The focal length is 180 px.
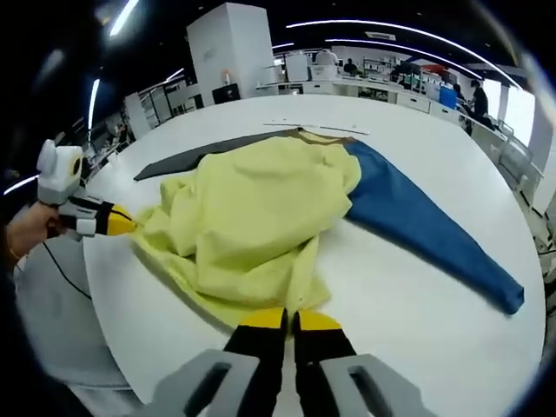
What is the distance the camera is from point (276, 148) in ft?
1.03

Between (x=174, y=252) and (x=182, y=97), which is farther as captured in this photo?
(x=182, y=97)

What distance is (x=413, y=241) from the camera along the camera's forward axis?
0.15m

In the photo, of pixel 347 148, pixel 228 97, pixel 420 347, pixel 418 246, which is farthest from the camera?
pixel 228 97

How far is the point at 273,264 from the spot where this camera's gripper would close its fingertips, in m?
0.04

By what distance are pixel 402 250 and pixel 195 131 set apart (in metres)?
0.75

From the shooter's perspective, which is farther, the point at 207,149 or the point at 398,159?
the point at 207,149

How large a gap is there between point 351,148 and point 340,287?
0.822 feet

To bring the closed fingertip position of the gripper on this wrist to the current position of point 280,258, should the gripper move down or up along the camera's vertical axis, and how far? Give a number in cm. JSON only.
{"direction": "up", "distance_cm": 2.7}

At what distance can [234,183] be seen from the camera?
24.2 centimetres

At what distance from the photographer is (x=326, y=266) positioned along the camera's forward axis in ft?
0.51

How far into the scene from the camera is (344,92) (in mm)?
2047

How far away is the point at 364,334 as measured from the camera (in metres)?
0.11

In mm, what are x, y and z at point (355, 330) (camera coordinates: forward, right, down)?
(115, 52, 80)

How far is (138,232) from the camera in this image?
7.65 inches

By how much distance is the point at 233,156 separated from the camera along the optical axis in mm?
310

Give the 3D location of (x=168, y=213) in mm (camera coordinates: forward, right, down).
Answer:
(208, -159, -14)

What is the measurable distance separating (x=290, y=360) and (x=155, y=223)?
0.21 meters

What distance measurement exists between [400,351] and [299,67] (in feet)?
8.42

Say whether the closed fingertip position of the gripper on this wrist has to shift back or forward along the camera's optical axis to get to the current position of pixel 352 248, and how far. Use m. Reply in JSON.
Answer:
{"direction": "forward", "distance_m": 0.038}

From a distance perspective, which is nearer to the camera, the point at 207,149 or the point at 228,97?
the point at 207,149

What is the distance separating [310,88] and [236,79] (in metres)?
1.10

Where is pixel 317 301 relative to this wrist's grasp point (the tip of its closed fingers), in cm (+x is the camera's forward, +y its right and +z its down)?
(0.2, 1.2, 0.4)

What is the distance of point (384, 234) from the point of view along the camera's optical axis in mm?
171

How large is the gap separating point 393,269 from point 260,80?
2843 mm

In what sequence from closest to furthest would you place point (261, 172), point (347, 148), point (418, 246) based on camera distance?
point (418, 246)
point (261, 172)
point (347, 148)

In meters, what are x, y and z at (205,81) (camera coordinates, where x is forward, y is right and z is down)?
(2.084, -1.325, -2.321)
